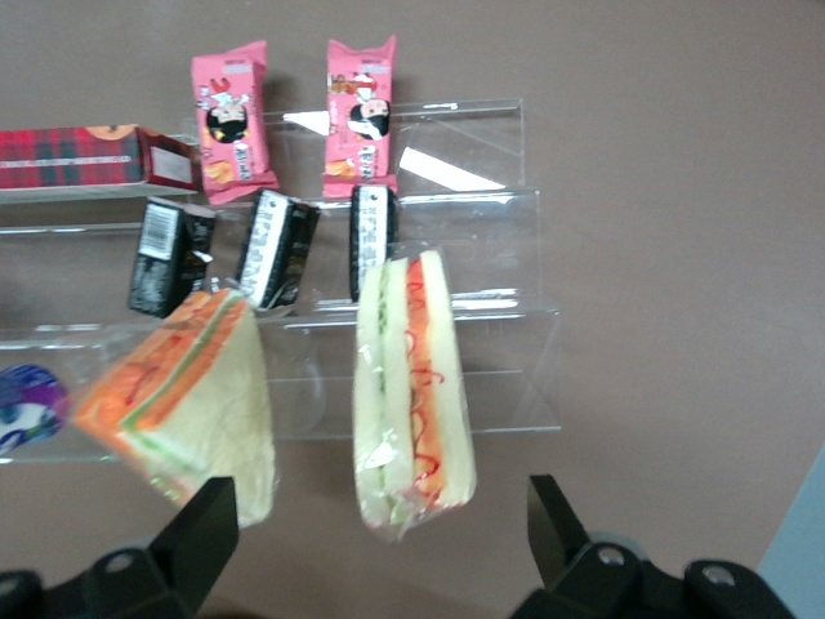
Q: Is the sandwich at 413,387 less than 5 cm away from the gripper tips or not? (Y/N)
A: N
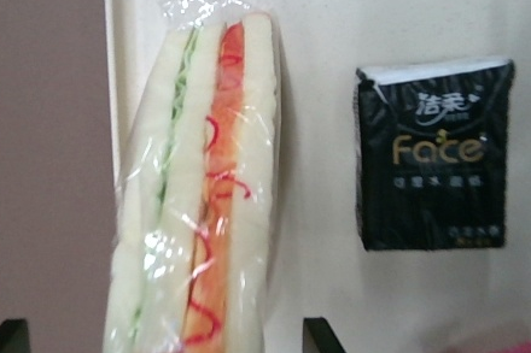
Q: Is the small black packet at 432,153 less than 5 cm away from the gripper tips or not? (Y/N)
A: N
